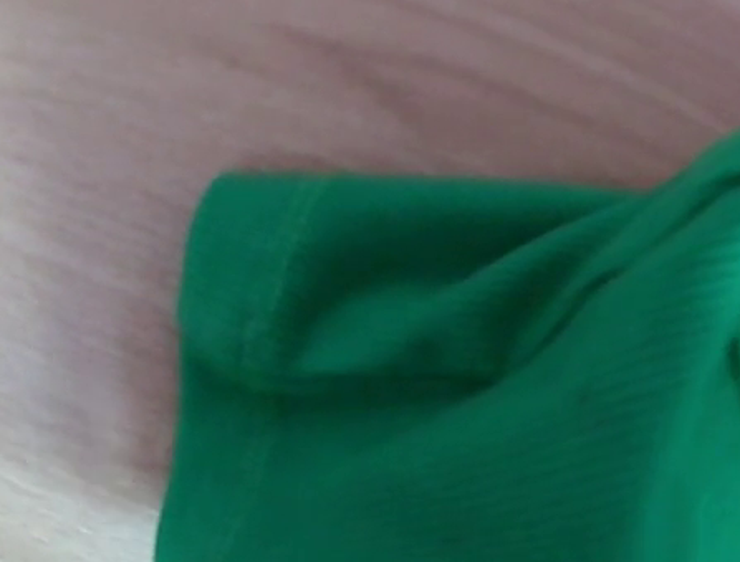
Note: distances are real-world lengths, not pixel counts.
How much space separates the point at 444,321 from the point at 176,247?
0.043m

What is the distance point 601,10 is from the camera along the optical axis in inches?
4.03

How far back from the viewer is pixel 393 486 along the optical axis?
0.291 feet

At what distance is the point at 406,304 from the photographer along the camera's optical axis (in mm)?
102

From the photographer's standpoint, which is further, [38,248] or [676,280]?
[38,248]

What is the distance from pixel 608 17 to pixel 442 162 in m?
0.038

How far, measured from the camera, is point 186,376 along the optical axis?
0.354 ft

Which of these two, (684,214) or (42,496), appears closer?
(684,214)

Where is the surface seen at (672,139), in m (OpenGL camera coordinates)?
(0.051, 0.024, -0.107)

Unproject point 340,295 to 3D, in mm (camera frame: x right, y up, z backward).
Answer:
(-4, -2, -103)

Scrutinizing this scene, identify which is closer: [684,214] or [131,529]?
[684,214]

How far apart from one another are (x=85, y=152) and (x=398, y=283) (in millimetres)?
54

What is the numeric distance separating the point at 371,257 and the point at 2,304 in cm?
6.4

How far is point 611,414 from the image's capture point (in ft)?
0.261

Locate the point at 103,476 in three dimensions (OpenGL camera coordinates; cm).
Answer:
(-4.7, -3.5, -11.5)

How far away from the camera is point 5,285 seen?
10.8cm

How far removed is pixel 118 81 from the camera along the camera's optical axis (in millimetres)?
102

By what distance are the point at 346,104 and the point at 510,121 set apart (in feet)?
0.084

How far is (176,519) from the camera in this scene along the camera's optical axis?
104 millimetres

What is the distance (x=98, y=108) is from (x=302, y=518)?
0.231 feet

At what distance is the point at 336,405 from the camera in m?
0.102
